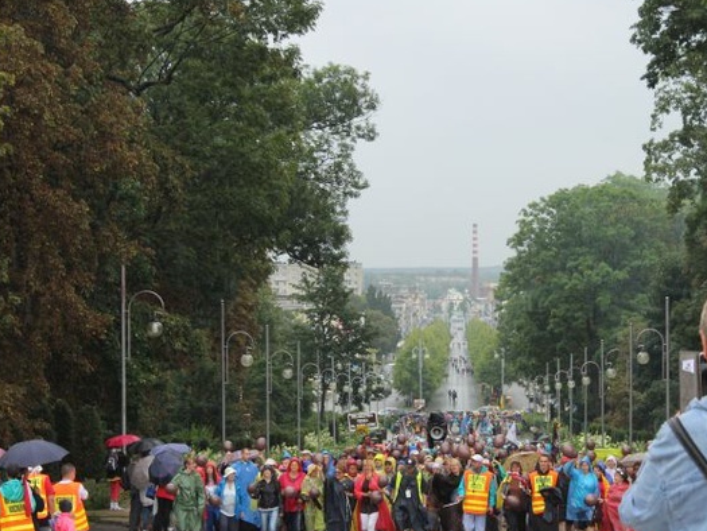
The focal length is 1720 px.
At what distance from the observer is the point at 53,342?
116 ft

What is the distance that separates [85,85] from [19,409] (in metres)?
6.76

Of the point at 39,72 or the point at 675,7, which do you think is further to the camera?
the point at 675,7

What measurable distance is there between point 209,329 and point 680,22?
66.1 ft

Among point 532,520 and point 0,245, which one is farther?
point 0,245

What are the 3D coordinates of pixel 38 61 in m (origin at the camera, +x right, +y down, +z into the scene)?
(-5.61, -3.63, 30.80)

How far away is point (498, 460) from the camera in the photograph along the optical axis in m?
33.3

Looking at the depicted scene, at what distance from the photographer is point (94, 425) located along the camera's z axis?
45665mm

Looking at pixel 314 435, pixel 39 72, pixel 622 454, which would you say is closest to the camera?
pixel 39 72

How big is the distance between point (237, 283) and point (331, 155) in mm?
10402

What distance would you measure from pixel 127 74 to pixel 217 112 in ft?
14.4

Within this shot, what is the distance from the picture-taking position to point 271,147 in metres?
43.8

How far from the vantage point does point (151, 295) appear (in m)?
45.7

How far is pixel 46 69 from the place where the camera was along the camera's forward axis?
30.9 metres

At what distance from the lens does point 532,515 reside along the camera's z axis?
25.8 meters

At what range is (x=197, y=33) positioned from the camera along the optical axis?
137 feet

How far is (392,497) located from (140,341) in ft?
58.1

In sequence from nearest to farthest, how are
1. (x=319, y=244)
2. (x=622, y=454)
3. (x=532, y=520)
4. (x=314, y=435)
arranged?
(x=532, y=520), (x=622, y=454), (x=319, y=244), (x=314, y=435)

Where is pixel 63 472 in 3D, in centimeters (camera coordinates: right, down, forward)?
(-350, 250, 2088)

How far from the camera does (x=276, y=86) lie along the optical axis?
46.9 meters

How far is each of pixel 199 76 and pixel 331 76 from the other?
21.2m

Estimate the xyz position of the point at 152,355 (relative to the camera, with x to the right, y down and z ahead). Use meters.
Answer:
(-5.14, 2.30, 44.21)

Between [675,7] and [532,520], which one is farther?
[675,7]
